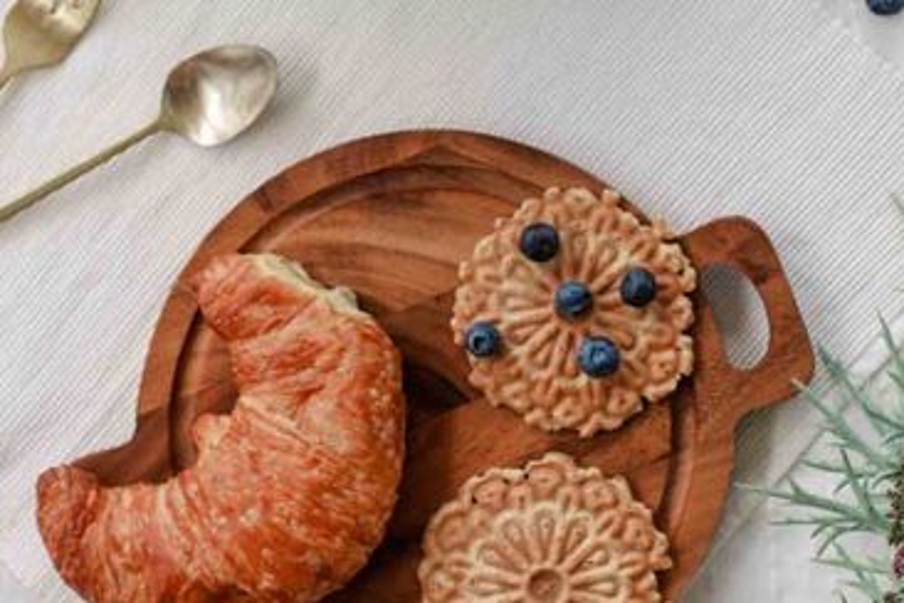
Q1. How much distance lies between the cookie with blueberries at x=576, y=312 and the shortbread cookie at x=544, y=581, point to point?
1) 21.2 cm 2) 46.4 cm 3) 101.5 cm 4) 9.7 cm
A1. 4

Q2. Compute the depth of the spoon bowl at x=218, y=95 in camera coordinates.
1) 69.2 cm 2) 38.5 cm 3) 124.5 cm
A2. 3

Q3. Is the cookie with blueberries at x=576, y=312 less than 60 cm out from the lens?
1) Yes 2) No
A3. 2

